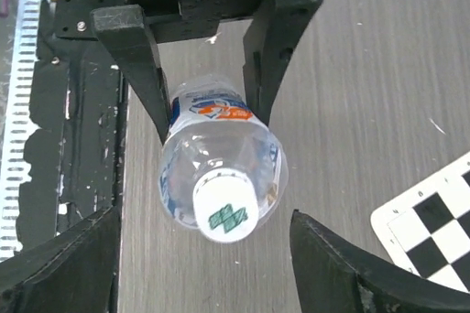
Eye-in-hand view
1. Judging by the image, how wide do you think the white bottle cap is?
About 2.9 centimeters, judging by the image.
